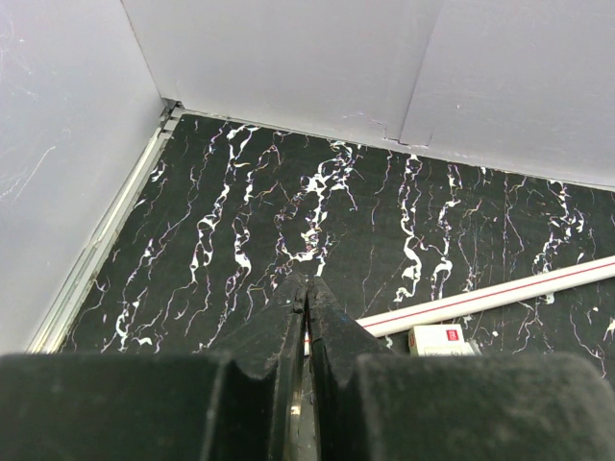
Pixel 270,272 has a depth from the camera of 21in.
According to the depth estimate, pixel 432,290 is 20in from the camera.
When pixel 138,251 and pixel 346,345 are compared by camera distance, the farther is pixel 138,251.
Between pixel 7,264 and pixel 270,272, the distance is 12in.
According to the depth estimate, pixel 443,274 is 21in from the camera.
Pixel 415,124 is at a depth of 24in.
